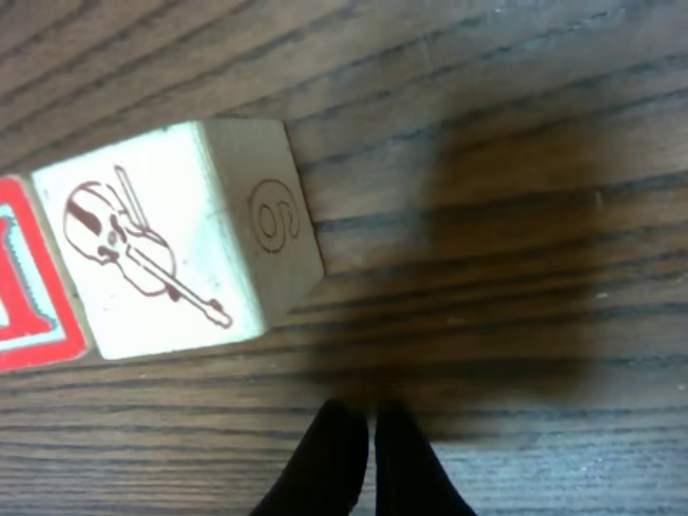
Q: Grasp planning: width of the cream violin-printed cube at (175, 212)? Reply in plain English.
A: Just about 39 millimeters.
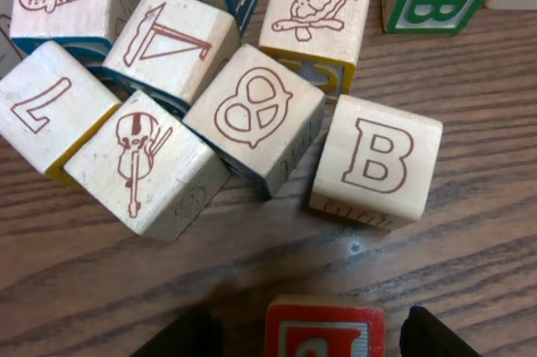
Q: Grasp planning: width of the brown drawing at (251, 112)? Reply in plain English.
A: Just about 16 millimeters.
